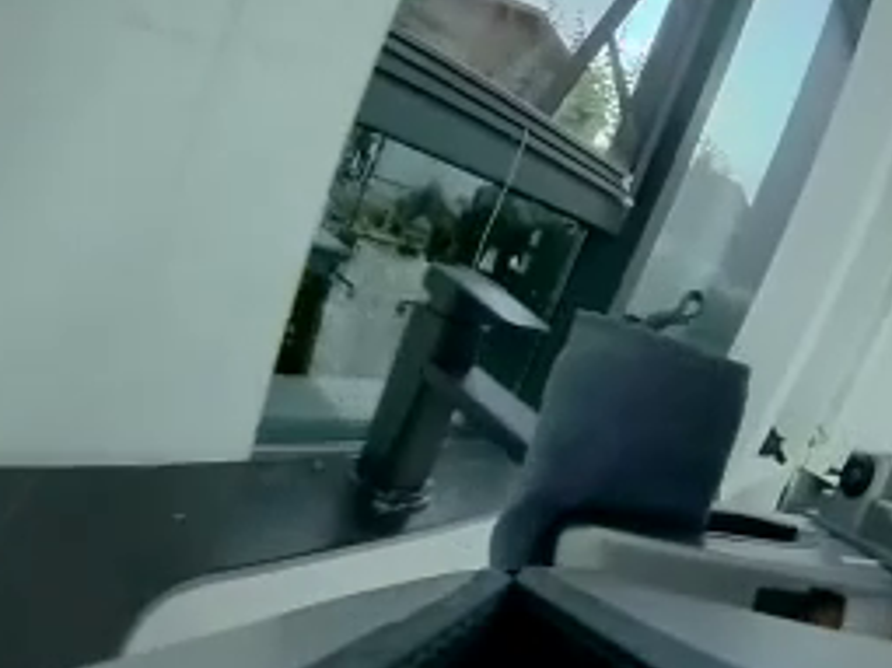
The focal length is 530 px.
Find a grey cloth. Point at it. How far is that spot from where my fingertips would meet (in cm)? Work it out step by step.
Where the fingertips would meet: at (544, 554), depth: about 11.0 cm
Grey cloth: at (641, 414), depth: about 15.2 cm
Ahead = object depth - fingertip depth = 15.2 - 11.0 = 4.2 cm
Right of the fingertips: about 3.2 cm
Down from the fingertips: about -2.3 cm
Straight-line distance = sqrt(ahead^2 + right^2 + down^2) = sqrt(4.2^2 + 3.2^2 + (-2.3)^2) = 5.8 cm
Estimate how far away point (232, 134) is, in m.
0.292
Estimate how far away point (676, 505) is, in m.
0.154
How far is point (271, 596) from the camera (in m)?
0.271
